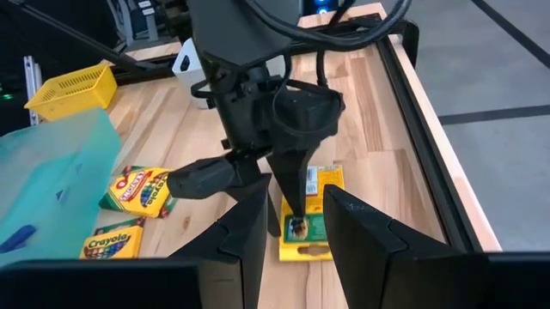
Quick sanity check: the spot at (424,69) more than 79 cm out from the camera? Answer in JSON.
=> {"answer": true}
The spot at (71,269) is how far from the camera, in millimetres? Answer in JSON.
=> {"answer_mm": 33}
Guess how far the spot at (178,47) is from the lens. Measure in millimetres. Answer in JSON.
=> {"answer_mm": 692}
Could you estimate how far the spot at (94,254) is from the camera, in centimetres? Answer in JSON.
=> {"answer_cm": 32}
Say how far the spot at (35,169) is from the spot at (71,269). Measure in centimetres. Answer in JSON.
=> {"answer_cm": 60}
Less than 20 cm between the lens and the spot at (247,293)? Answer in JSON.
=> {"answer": true}
